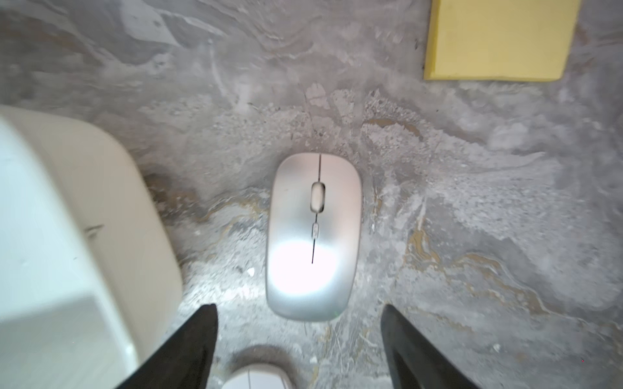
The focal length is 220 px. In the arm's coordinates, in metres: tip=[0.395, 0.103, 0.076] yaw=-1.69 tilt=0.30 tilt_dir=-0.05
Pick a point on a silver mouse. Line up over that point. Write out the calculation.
Silver mouse: pixel (315, 235)
Spot straight below the gripper: (301, 264)
Error right in the image ≈ 0.008 m
Error up in the image ≈ 0.018 m
Image right, in the arm's axes = (cos(yaw), sin(yaw)) = (cos(-1.69), sin(-1.69)) = (-0.119, -0.993)
Image up, in the arm's axes = (-sin(yaw), cos(yaw)) = (0.993, -0.119)
Move = error right × image right + error up × image up = 0.008 × (-0.119, -0.993) + 0.018 × (0.993, -0.119) = (0.017, -0.010) m
Goal = tip + move = (0.395, 0.103) + (0.017, -0.010) = (0.412, 0.093) m
Length of the move = √(0.017² + (-0.010)²) = 0.01972 m
Already lined up (within 0.02 m)? 0.01972 < 0.02, so yes
